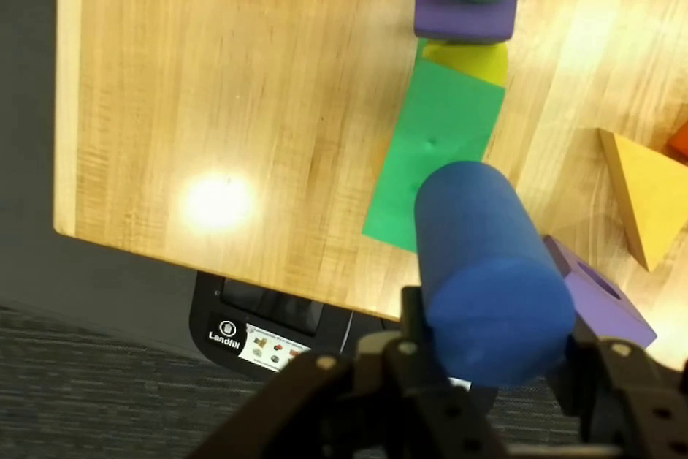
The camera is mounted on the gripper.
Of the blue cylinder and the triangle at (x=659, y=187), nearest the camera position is the blue cylinder.
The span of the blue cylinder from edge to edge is 3.5 centimetres.
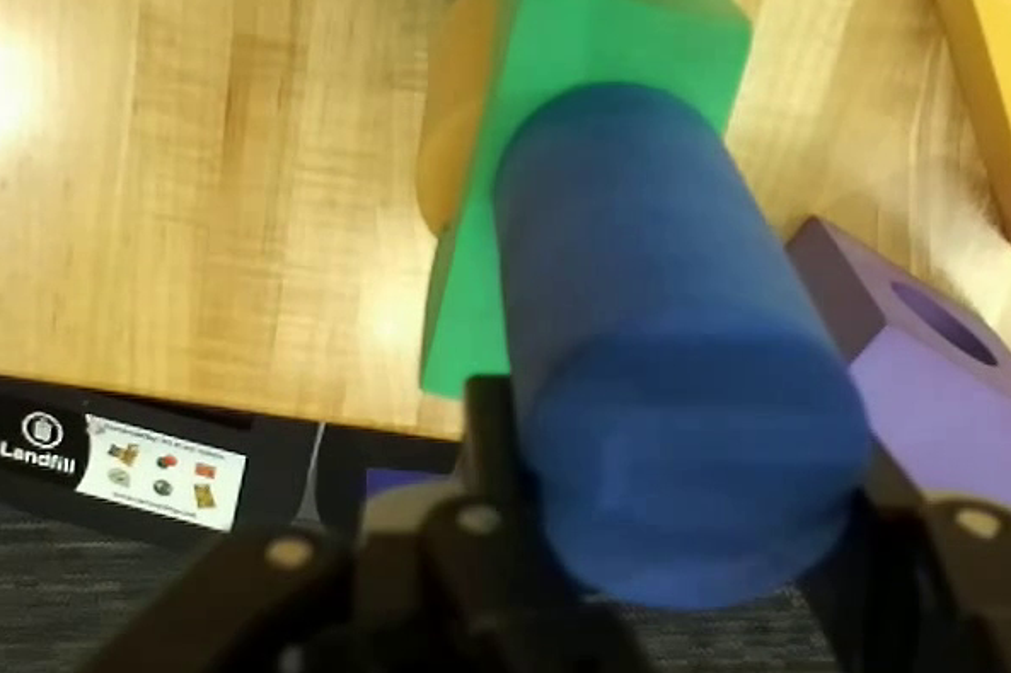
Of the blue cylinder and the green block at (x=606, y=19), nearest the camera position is the blue cylinder.
